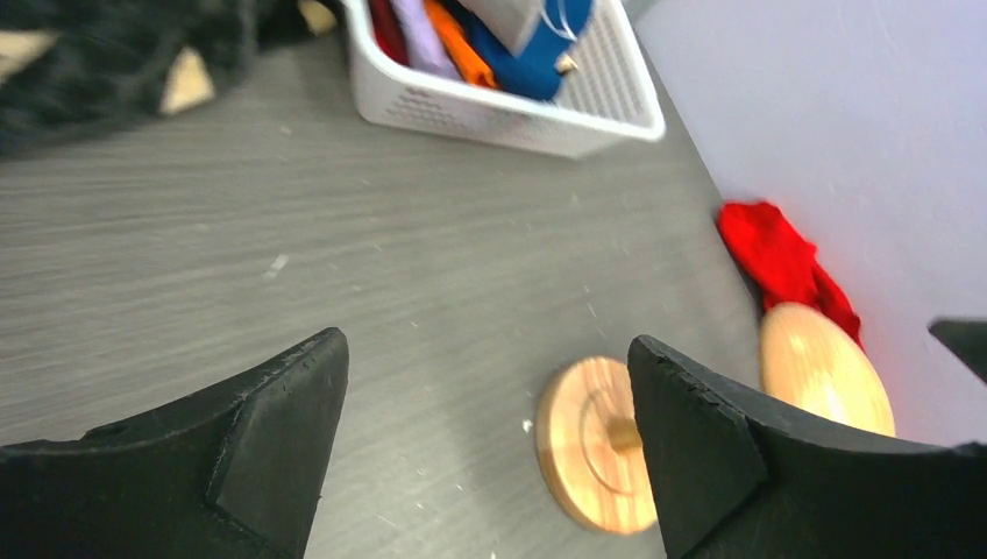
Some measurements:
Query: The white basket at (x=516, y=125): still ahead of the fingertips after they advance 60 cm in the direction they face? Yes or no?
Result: No
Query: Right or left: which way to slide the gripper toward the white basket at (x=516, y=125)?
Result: Right
